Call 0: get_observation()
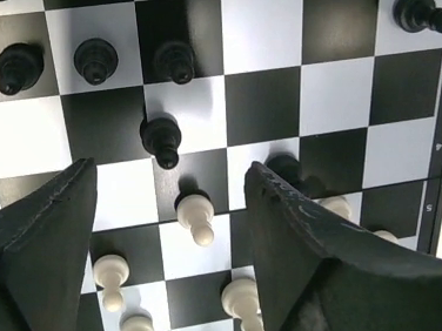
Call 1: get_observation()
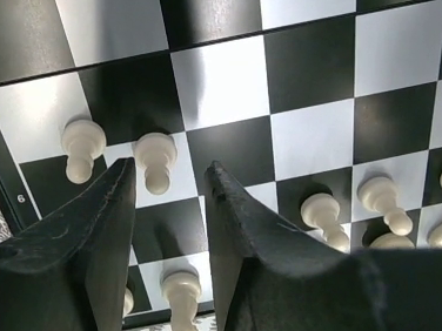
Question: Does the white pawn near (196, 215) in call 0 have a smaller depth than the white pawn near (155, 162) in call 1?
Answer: no

